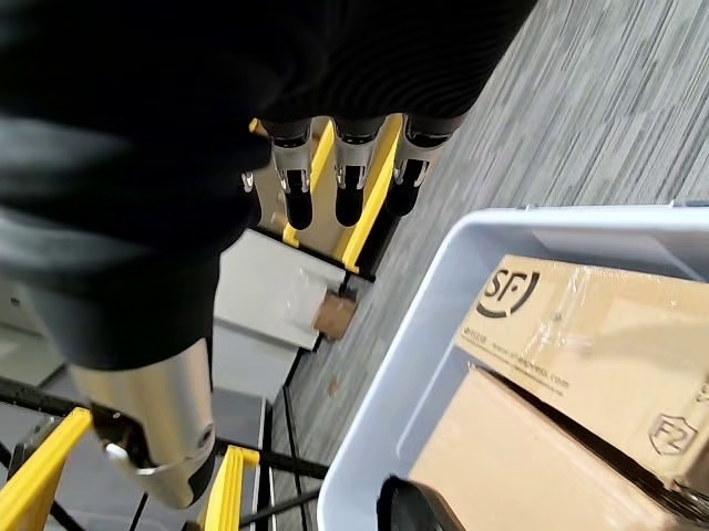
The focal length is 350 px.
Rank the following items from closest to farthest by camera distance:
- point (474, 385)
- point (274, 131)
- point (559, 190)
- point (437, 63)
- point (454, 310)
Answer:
point (437, 63) < point (274, 131) < point (474, 385) < point (454, 310) < point (559, 190)

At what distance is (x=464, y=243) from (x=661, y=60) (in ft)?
2.509

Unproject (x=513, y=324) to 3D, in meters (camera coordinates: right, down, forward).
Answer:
(0.175, 0.042, 0.350)

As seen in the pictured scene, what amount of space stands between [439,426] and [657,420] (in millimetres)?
226

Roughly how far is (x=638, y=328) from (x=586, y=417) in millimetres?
77

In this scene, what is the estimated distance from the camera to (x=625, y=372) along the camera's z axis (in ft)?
0.832

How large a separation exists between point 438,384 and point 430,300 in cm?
11.7

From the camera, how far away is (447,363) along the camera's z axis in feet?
1.537

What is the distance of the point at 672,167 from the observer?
0.666 m

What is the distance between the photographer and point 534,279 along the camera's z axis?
0.346 m

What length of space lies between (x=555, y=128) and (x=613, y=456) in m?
0.974

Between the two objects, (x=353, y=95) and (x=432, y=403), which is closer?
(x=353, y=95)

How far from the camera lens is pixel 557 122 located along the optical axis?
0.959 m

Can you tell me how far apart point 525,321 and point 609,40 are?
40.14 inches

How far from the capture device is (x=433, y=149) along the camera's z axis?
5.09 inches

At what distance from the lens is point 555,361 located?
301 millimetres

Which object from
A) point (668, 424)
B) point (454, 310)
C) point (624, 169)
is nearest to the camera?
point (668, 424)

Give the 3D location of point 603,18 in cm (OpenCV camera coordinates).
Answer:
(73.3, -73.4, 95.6)

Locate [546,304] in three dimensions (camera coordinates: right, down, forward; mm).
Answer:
(193, 21, 325)

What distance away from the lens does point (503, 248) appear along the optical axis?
16.59 inches

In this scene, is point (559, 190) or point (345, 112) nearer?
point (345, 112)

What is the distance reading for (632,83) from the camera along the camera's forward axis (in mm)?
796
